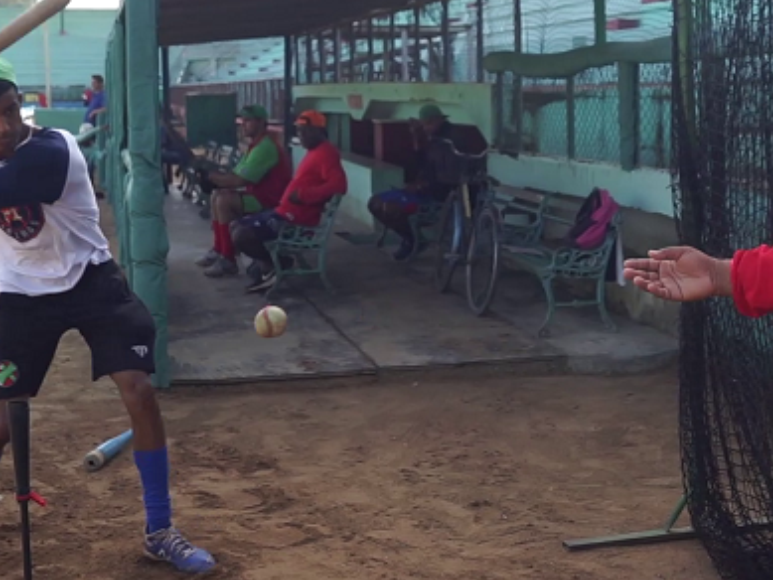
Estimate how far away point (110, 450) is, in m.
5.79
